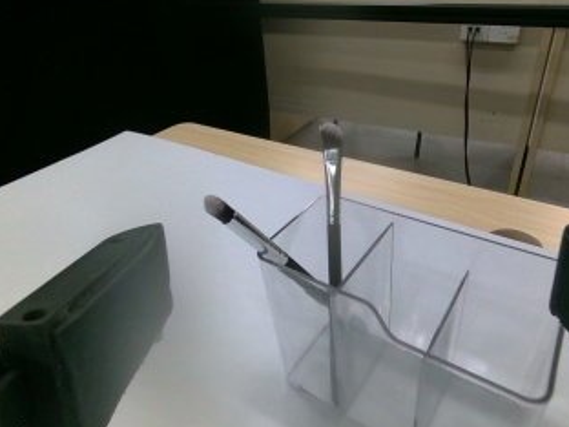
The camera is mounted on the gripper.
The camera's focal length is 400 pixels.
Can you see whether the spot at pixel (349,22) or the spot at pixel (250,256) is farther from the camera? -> The spot at pixel (349,22).
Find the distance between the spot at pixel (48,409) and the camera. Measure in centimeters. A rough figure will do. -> 6 cm.
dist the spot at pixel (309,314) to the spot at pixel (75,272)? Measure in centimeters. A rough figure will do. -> 13 cm.
